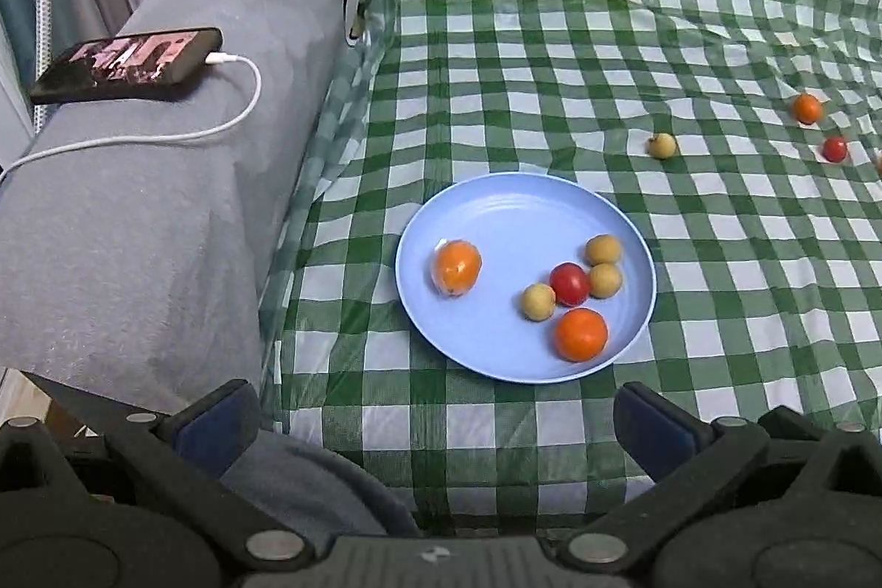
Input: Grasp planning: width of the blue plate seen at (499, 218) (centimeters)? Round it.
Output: ~20 cm
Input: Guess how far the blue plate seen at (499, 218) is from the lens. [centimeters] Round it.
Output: ~45 cm
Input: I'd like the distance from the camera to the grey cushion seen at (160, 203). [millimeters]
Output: ~294 mm
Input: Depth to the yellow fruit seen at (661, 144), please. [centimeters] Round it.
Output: ~51 cm
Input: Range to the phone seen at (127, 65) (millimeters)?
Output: ~336 mm
